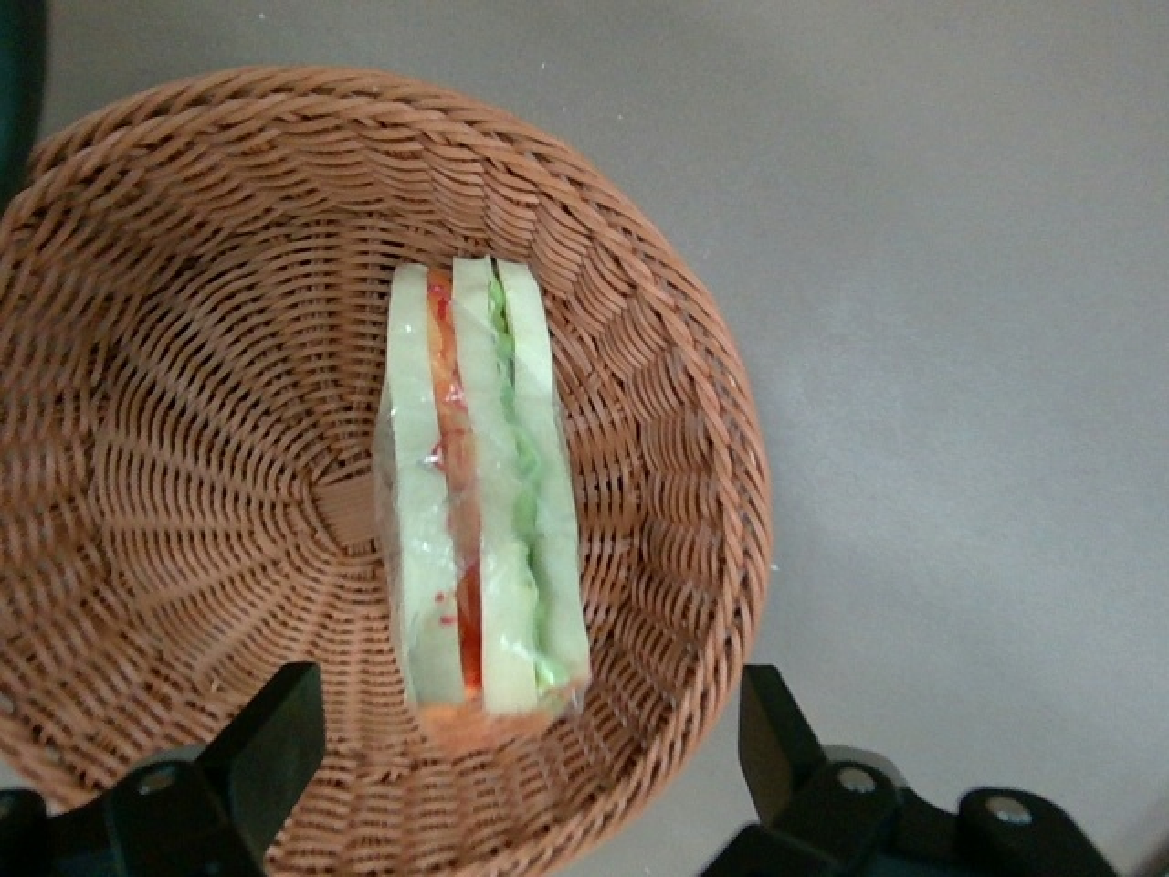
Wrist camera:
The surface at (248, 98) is fifty-five millimetres above the work surface.
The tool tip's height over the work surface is one hundred twenty-eight millimetres.
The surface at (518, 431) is eighty-seven millimetres above the work surface.
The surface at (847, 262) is zero millimetres above the work surface.
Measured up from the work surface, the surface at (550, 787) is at forty millimetres.
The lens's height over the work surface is two hundred seventy-nine millimetres.
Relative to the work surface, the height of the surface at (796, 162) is zero millimetres.
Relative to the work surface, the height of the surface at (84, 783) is forty-nine millimetres.
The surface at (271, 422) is sixteen millimetres above the work surface.
